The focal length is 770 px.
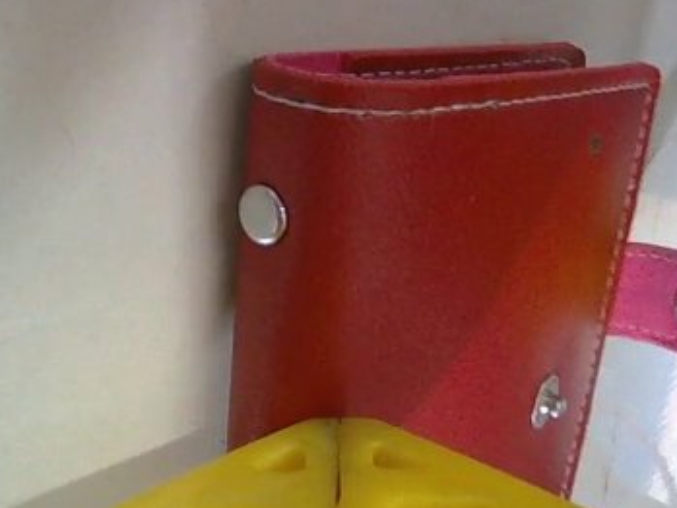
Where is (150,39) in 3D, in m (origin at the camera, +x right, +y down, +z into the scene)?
(-0.019, -0.021, 0.073)

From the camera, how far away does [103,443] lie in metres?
0.087

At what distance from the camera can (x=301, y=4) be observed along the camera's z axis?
85 mm

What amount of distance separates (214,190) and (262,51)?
0.017 metres

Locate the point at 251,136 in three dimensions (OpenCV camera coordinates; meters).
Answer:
(-0.010, -0.013, 0.083)

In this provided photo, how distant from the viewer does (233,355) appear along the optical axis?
96 millimetres

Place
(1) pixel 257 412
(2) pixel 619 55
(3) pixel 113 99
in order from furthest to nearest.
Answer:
1. (2) pixel 619 55
2. (1) pixel 257 412
3. (3) pixel 113 99

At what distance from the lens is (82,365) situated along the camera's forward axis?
0.266 ft

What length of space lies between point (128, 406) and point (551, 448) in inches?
3.30

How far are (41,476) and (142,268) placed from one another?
2.4 centimetres

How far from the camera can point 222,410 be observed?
0.100m

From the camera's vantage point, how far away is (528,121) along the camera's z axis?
98mm

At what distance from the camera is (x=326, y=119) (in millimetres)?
76

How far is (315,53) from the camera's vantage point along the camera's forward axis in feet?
0.286

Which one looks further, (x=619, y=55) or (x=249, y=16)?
(x=619, y=55)

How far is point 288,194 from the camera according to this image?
81mm

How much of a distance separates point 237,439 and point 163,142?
0.134 feet

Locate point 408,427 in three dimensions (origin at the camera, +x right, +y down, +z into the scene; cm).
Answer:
(0.9, 2.3, 10.3)

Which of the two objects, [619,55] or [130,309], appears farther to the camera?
[619,55]

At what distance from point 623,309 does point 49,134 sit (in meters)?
0.127

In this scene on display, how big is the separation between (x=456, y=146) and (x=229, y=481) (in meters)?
0.044

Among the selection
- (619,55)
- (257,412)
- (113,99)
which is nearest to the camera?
(113,99)
